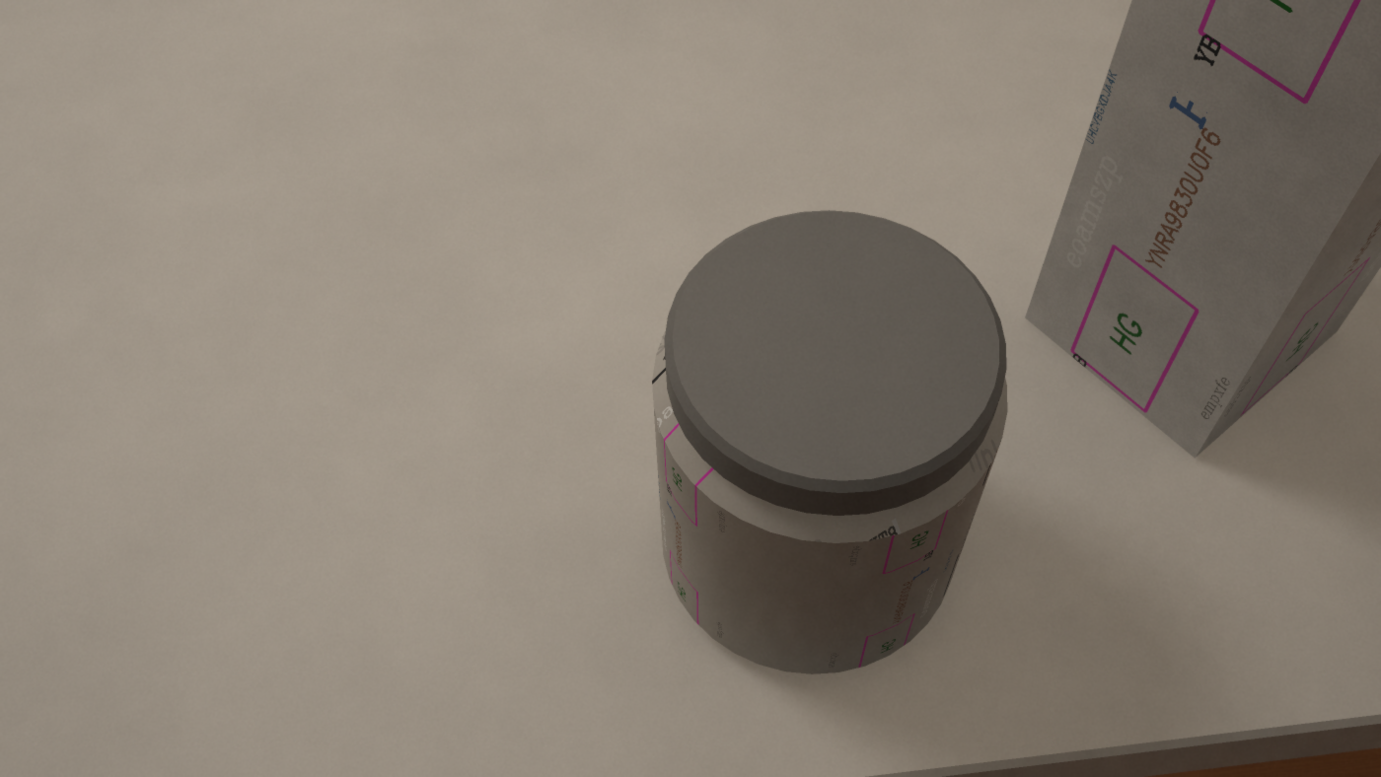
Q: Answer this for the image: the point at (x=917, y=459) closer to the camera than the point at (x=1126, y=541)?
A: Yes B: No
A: A: Yes
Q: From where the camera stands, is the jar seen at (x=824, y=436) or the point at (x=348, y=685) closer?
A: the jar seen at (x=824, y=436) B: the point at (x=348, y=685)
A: A: the jar seen at (x=824, y=436)
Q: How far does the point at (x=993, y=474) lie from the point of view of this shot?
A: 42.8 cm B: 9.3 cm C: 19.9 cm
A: A: 42.8 cm
